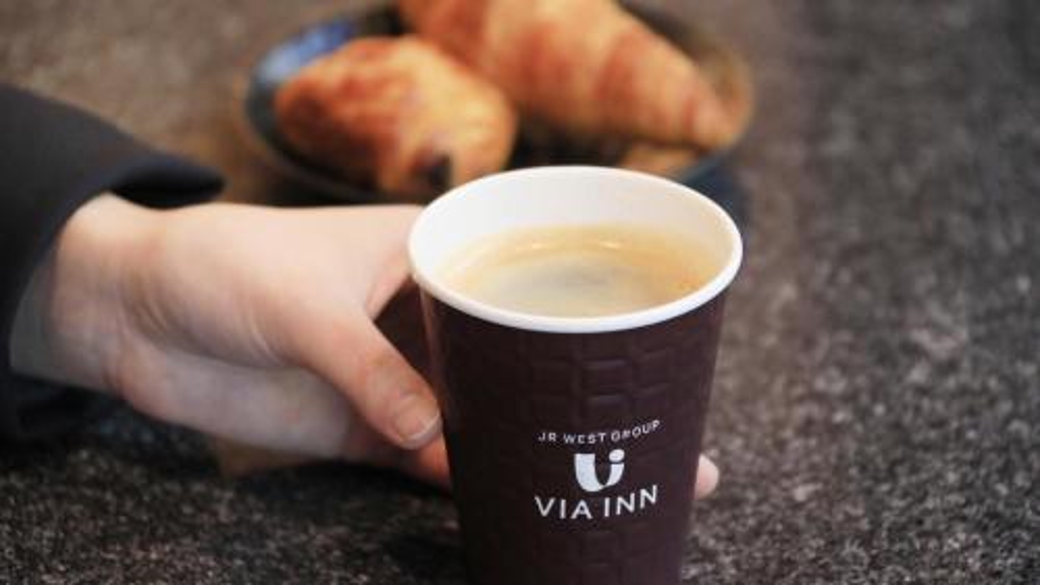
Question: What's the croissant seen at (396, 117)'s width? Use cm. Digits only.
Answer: 5.8

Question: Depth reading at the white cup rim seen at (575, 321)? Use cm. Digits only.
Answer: 42.4

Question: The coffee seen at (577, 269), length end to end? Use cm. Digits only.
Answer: 6.9

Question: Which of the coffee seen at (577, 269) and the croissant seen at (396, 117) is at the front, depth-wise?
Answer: coffee

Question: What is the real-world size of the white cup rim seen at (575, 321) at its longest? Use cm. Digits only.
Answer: 7.7

